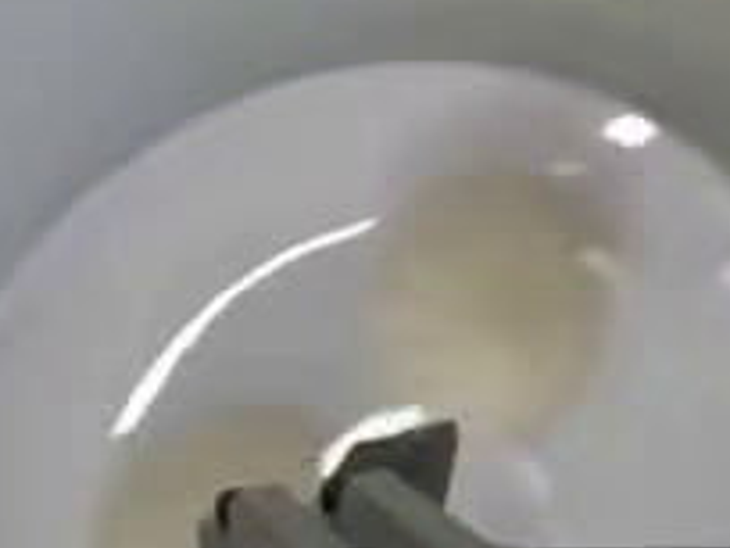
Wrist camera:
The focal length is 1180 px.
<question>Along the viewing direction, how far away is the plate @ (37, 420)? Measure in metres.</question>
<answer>It's about 0.402 metres away.</answer>
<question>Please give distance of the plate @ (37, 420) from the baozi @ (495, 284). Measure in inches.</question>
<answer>Just about 5.9 inches.</answer>
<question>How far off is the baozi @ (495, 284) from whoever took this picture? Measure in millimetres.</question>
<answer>Roughly 414 millimetres.</answer>
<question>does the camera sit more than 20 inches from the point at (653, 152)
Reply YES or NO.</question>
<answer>NO</answer>
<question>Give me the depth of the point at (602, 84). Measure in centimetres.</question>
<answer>Roughly 41.7 centimetres from the viewpoint.</answer>
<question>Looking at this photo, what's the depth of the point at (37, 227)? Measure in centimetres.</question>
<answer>About 40.5 centimetres from the camera.</answer>
